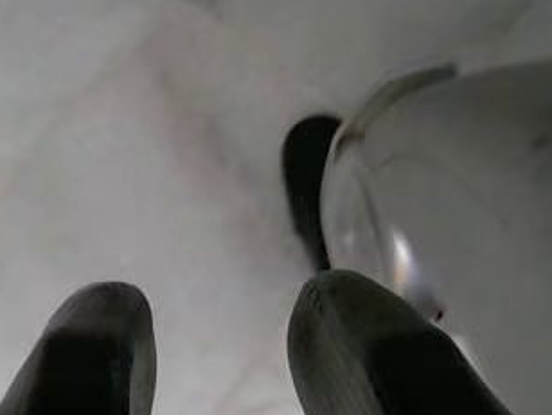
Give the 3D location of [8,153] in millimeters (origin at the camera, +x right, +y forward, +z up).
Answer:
(-243, 643, 50)

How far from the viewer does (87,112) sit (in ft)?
2.115

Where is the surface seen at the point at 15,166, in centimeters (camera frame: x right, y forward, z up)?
(-23.7, 64.4, 3.8)

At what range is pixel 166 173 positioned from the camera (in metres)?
0.650

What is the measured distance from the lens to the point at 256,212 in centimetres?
65.4

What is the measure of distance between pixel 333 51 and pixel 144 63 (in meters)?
0.164

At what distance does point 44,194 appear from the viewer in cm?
64.6

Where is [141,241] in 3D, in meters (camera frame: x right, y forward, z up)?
(-0.122, 0.651, -0.031)

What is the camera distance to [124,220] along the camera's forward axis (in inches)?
25.57

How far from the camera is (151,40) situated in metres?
0.645

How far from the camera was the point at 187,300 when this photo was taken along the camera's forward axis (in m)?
0.655

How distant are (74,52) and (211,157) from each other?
0.503ft

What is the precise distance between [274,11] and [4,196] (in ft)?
0.956

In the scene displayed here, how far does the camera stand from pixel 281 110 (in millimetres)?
652

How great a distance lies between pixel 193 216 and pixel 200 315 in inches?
3.53

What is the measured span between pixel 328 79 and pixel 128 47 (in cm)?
17.7

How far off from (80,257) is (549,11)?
455 mm

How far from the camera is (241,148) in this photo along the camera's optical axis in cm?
65.2
